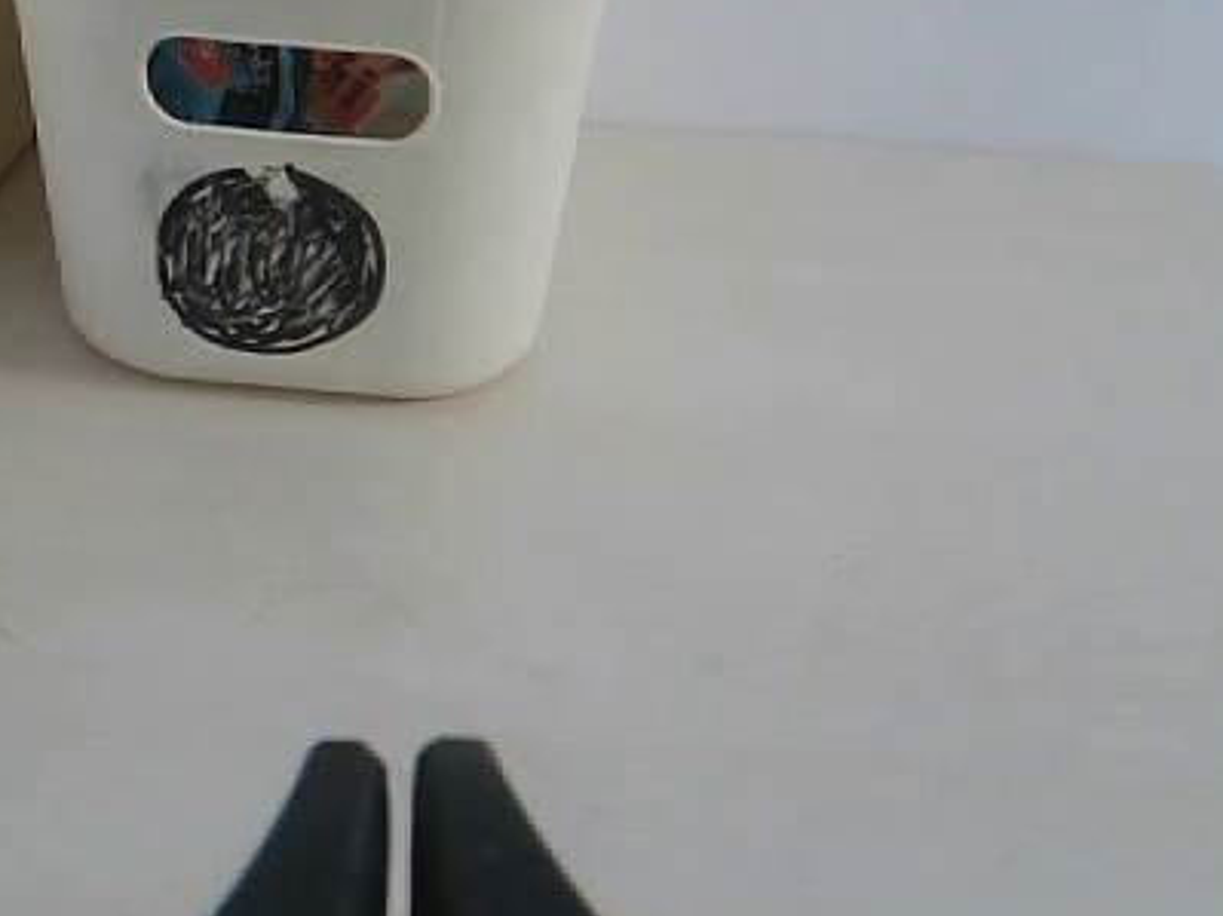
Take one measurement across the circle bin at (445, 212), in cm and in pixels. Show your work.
Actual size ≈ 15.5 cm
Edges: (35, 84), (586, 84)
Apparent size = 586 − 35 = 551 px
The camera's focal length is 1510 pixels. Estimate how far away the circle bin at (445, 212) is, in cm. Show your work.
Distance = focal length × actual size ÷ apparent size = 1510 × 15.5 ÷ 551 = 42.5 cm
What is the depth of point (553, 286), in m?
0.544
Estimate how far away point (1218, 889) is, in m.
0.340
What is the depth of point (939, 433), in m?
0.481
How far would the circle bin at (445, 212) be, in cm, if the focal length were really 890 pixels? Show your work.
Distance = focal length × actual size ÷ apparent size = 890 × 15.5 ÷ 551 = 25.0 cm
